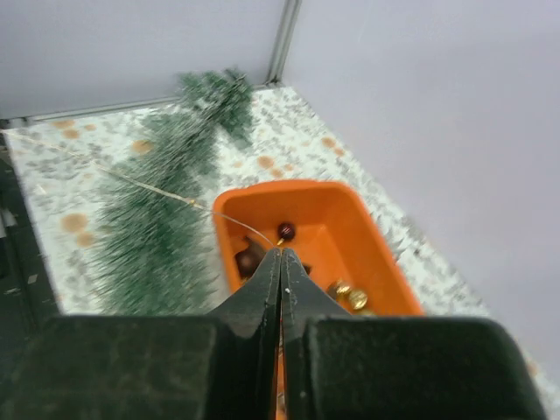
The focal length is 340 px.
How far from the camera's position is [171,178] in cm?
27.9

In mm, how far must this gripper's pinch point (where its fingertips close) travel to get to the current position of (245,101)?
151

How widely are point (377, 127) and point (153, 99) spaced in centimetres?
55.7

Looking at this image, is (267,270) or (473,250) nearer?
(267,270)

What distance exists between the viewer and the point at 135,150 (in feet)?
2.322

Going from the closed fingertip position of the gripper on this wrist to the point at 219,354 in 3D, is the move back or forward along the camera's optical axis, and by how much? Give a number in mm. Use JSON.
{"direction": "back", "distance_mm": 116}

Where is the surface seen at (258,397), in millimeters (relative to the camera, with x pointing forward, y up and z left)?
(62, -34, 5)

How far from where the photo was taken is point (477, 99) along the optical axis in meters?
0.603

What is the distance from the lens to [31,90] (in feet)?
2.317

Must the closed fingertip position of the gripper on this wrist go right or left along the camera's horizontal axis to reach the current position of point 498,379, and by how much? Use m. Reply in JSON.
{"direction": "right", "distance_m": 0.021}

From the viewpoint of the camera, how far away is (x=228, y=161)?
2.500 feet

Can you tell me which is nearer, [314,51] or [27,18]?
[27,18]

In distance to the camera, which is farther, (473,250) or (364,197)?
(364,197)

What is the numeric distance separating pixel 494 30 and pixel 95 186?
0.738 meters

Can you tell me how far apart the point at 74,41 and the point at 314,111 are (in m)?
0.582

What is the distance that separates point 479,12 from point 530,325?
0.578 meters

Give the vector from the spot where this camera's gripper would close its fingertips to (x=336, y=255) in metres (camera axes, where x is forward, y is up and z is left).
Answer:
(0.530, -0.062, -0.107)

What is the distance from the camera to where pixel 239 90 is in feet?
0.827

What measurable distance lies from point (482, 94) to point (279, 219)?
0.423 meters

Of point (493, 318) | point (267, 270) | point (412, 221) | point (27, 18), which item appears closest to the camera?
point (267, 270)

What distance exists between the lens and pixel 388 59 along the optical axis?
72.0 cm

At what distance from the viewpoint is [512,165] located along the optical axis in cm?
59.1

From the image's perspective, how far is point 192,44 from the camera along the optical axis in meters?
0.821

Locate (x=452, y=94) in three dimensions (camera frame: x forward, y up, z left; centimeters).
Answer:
(63.6, 22.2, -31.7)

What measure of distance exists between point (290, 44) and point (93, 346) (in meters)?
1.042

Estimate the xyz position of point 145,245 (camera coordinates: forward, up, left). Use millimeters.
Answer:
(314, -29, 127)

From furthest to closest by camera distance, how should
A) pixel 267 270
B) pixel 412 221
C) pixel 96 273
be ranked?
pixel 412 221, pixel 96 273, pixel 267 270
